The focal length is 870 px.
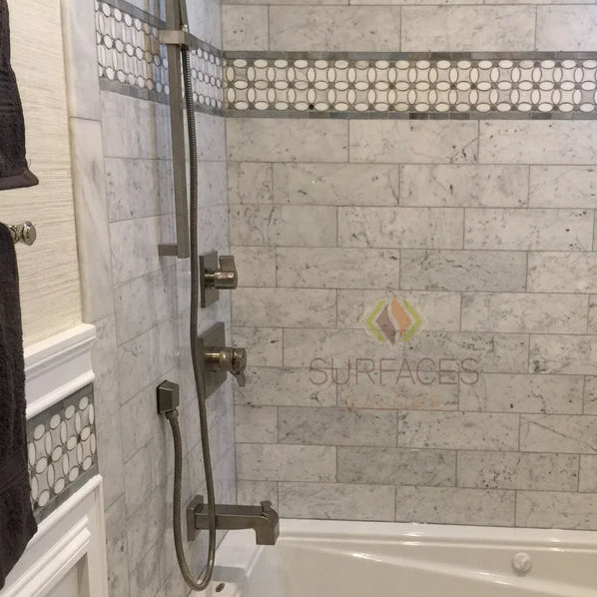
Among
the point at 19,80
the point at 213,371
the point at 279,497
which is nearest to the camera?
the point at 19,80

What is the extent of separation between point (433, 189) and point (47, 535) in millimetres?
1548

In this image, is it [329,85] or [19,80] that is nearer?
[19,80]

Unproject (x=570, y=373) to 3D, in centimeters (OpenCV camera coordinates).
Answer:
(80, 22, 250)

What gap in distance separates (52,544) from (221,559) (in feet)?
3.72

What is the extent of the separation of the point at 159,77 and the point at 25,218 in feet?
2.49

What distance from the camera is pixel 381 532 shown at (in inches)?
102

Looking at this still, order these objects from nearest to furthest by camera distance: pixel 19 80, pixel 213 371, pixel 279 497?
pixel 19 80 → pixel 213 371 → pixel 279 497

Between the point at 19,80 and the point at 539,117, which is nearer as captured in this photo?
the point at 19,80

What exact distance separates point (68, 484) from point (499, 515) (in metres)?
1.58

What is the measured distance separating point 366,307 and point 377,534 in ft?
2.27

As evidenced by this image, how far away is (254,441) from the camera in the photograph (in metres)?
2.72

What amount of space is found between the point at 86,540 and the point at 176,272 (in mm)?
755

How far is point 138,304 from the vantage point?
1.80 meters

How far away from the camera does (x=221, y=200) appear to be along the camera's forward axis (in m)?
2.54

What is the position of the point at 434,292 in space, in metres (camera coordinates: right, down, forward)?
(0.40, -0.02, 2.54)

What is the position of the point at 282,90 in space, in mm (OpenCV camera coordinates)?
(-44, -593, 2531)

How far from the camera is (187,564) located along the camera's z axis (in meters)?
2.04

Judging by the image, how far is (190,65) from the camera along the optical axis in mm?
2140

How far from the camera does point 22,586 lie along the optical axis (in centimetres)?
122

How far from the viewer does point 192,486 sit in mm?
2235

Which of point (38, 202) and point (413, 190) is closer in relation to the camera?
point (38, 202)

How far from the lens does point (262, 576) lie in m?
2.50
